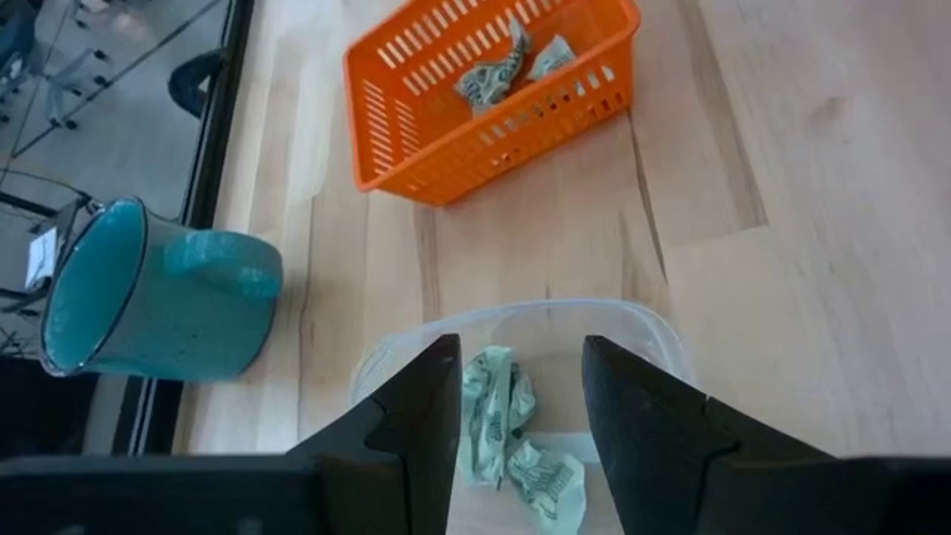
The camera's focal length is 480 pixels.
Q1. I want to add a text label beside the teal cup on its side facing the gripper. Should it go to the left or right of the teal cup?
A1. right

Q2. Rotate the picture 90 degrees clockwise: which edge, top or bottom, is the teal cup now closer to?
A2. top

